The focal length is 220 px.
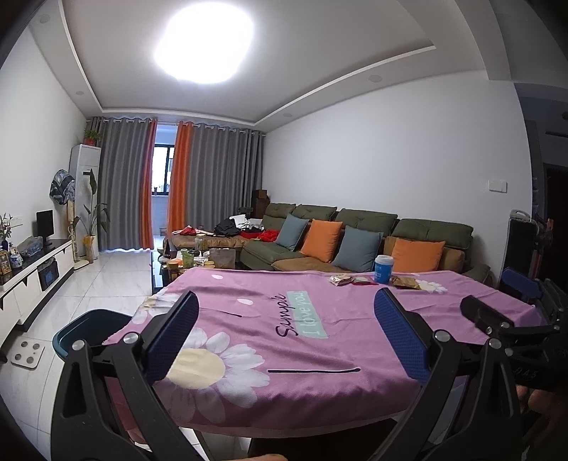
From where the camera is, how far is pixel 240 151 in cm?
392.2

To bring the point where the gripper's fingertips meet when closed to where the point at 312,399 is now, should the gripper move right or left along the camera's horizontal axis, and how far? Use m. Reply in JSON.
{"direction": "right", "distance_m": 0.031}

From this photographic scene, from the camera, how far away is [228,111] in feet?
10.505

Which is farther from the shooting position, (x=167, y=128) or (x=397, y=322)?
(x=167, y=128)

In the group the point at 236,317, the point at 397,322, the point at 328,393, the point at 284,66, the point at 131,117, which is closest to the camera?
the point at 397,322

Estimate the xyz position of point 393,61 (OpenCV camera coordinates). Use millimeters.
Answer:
(1001, -1560, 1385)

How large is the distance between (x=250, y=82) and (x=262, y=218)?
2097mm

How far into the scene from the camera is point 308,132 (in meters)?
3.069

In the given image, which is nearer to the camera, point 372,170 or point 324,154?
point 372,170

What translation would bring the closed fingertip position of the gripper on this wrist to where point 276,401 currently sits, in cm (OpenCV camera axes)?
(-1.0, 15.3, 5.2)

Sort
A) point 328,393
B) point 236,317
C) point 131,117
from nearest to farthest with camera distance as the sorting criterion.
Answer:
point 328,393
point 236,317
point 131,117

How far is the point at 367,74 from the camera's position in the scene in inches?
67.77

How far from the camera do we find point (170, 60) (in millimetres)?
1540

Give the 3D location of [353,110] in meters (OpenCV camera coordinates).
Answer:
(0.848, -1.481, 2.328)

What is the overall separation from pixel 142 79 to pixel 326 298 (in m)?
3.038

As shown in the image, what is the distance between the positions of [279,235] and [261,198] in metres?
1.423

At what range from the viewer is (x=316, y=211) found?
2.567 m

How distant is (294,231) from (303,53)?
6.458ft

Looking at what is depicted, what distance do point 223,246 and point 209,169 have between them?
72.75 inches

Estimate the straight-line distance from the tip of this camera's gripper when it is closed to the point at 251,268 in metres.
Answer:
2.334

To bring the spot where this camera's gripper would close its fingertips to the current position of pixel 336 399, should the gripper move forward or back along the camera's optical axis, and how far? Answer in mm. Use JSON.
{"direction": "forward", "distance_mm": 55}

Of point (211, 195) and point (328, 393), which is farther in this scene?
point (211, 195)

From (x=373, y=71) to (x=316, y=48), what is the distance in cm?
62.6

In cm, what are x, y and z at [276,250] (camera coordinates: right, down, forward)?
(-9.5, 22.0, 229.0)

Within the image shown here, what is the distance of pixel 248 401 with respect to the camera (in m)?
0.179

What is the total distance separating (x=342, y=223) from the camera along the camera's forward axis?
6.740 feet

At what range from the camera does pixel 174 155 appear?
3255 millimetres
